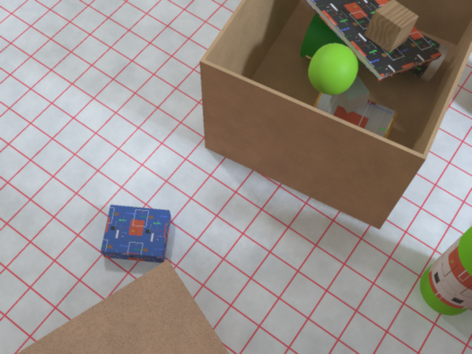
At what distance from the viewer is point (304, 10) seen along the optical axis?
1.043 metres

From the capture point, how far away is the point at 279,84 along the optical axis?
3.173 feet

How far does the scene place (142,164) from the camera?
0.897m

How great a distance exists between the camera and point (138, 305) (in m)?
0.738

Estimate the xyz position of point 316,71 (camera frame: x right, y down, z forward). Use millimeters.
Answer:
(112, -147, 795)

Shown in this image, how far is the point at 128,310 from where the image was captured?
0.735 meters

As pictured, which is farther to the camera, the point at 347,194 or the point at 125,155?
the point at 125,155

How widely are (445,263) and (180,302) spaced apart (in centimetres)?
34.3

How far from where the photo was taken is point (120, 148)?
90.9 cm

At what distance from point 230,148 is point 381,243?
26.8 cm

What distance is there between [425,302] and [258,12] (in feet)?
1.586

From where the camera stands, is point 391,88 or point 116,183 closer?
point 116,183

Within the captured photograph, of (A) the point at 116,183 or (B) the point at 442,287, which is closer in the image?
(B) the point at 442,287

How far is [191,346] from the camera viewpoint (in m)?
0.716

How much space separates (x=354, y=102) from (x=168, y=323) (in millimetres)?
414

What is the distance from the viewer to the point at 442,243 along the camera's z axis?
0.845 m

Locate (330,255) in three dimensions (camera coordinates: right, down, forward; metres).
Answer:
(0.139, 0.115, 0.834)

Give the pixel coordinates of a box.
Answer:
(136, 234)
